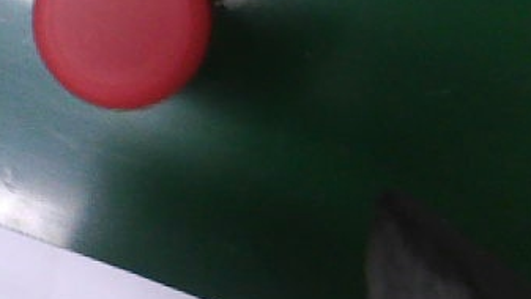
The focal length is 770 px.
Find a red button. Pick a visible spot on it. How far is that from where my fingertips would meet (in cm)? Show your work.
Where the fingertips would meet: pixel (171, 260), depth ≈ 11.7 cm
Red button: pixel (120, 0), depth ≈ 12.7 cm
Forward = object depth - fingertip depth = 12.7 - 11.7 = 1.0 cm
Right of the fingertips ≈ -0.8 cm
Down from the fingertips ≈ -4.0 cm
Distance = sqrt(forward^2 + right^2 + down^2) = sqrt(1.0^2 + (-0.8)^2 + (-4.0)^2) = 4.2 cm
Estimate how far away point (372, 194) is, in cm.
22.6
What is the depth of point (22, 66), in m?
0.232
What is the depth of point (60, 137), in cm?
23.2
